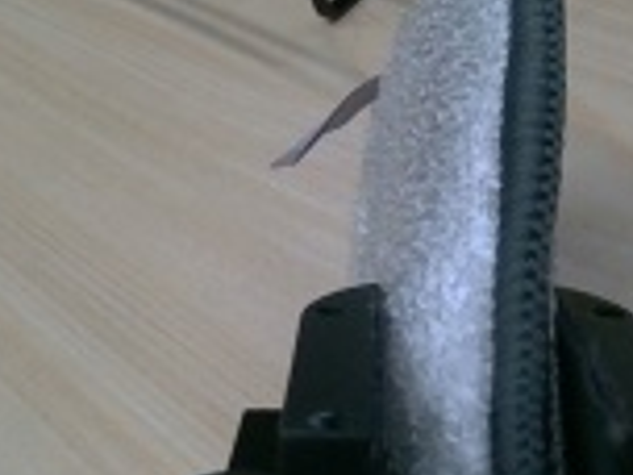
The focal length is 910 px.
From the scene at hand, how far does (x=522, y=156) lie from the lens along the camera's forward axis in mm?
93

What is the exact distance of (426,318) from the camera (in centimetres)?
9.0

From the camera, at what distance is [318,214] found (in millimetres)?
209

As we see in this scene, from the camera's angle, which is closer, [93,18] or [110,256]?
[110,256]

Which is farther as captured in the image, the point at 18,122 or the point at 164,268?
the point at 18,122

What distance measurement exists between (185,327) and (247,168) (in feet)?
0.148

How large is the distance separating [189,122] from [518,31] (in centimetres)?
14.6

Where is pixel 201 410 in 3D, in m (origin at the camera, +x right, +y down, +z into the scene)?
(-0.023, 0.036, 0.186)

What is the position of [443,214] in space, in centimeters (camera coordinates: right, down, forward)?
(1.4, -0.2, 9.6)

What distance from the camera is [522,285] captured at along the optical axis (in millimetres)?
86

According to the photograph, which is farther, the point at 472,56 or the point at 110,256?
the point at 110,256

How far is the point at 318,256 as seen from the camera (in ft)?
0.662

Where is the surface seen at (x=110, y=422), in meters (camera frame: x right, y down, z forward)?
(-0.043, 0.039, 0.190)

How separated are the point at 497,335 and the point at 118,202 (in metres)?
0.159

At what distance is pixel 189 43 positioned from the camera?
25.8 cm

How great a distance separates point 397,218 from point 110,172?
0.468 feet

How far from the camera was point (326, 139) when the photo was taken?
0.730ft

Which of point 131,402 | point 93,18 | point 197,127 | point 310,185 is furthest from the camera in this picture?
point 93,18

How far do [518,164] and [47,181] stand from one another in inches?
6.74

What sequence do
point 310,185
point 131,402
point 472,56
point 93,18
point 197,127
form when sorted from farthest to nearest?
1. point 93,18
2. point 197,127
3. point 310,185
4. point 131,402
5. point 472,56

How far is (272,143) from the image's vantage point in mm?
226

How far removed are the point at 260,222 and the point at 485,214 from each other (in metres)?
0.124

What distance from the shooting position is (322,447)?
2.88 inches
